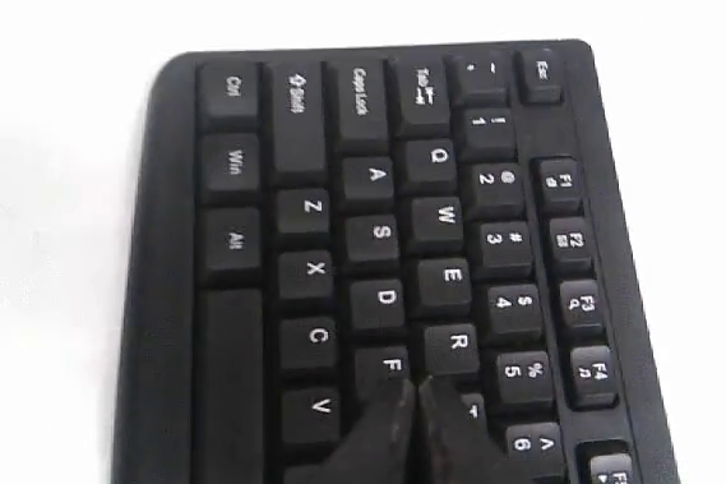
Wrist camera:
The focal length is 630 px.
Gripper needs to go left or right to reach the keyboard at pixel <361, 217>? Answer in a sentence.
With the gripper as reference, the keyboard at pixel <361, 217> sits to the left.
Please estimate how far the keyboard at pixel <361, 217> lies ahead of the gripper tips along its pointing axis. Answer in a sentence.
Along the gripper's pointing direction, the keyboard at pixel <361, 217> lies ahead of the fingertips by 7.1 centimeters.
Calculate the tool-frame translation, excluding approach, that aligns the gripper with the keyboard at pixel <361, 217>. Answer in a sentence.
To line the gripper up with the keyboard at pixel <361, 217> in its own frame, it should move 1.4 centimeters left and 2.9 centimeters up.
